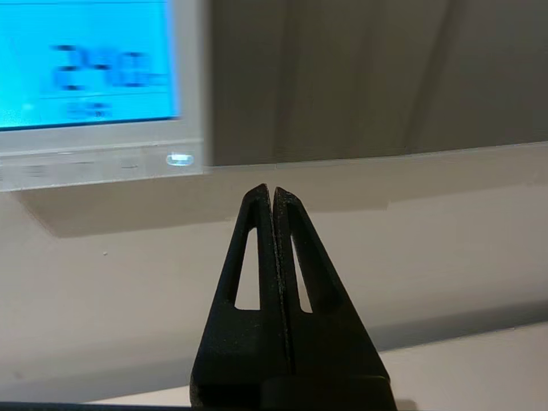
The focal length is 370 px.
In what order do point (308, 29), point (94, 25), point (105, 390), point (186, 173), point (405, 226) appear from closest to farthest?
point (94, 25), point (308, 29), point (186, 173), point (405, 226), point (105, 390)

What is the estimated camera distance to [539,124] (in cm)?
18.0

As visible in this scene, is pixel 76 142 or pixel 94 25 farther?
pixel 76 142

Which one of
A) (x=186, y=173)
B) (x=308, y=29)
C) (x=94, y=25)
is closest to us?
(x=94, y=25)

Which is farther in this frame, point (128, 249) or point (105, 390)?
point (105, 390)

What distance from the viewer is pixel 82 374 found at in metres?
0.259

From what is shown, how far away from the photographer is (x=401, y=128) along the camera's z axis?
0.160 m

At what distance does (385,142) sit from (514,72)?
0.056 meters

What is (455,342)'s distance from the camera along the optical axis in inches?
11.93

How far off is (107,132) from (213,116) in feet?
0.125

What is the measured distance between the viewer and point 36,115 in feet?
0.380

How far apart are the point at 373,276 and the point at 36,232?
0.687 feet

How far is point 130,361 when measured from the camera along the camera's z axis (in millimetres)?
262

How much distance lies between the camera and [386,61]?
139mm

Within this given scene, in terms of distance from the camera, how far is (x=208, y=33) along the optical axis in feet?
0.384

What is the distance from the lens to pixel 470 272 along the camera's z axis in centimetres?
29.2

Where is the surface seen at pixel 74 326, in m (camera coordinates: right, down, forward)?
(-0.126, 0.076, 0.221)

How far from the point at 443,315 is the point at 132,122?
306 mm

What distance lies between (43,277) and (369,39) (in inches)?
7.54

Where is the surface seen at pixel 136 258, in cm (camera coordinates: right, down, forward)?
(-7.5, 2.9, 19.6)

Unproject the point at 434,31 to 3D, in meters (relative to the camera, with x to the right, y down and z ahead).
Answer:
(0.056, -0.062, 0.136)

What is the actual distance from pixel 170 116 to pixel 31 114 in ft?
0.150
